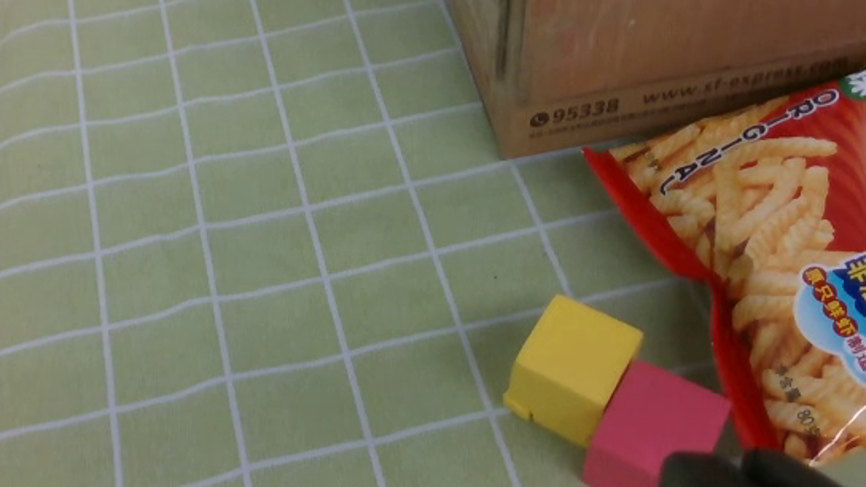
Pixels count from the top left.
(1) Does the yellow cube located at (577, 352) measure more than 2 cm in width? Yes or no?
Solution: Yes
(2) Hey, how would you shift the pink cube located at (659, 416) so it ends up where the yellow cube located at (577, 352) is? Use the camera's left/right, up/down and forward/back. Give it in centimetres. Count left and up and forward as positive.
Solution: (2.4, 2.0, 1.7)
